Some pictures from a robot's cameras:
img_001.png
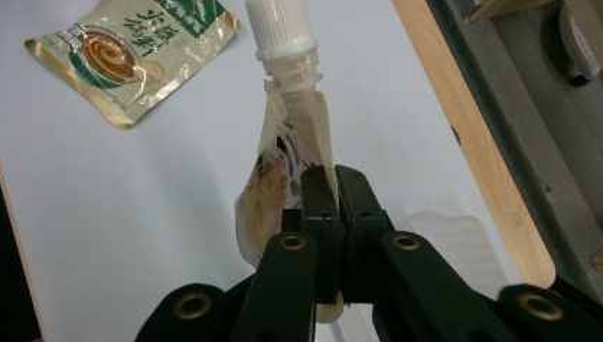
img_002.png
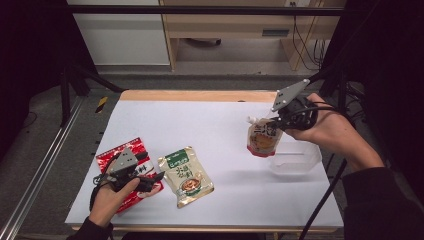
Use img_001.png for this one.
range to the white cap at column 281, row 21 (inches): 3.4
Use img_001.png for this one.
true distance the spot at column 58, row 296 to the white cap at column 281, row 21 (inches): 12.1
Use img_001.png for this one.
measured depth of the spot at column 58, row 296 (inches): 10.5
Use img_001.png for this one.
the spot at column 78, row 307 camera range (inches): 10.6
